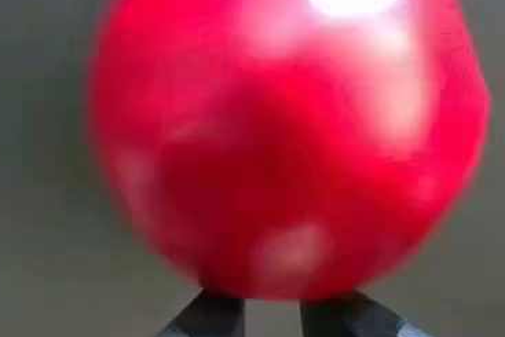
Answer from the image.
In the image, to point at the fruit @ column 284, row 121, up or down for the end effector? Use a full sentence.
In the wrist camera image, pointing straight at the fruit @ column 284, row 121 requires the gripper to move up.

Looking at this photo, what's the depth of the fruit @ column 284, row 121? Answer in inches. No need to be exact. Use a full sentence.
As far as I can tell, the fruit @ column 284, row 121 is 3 inches from the camera.

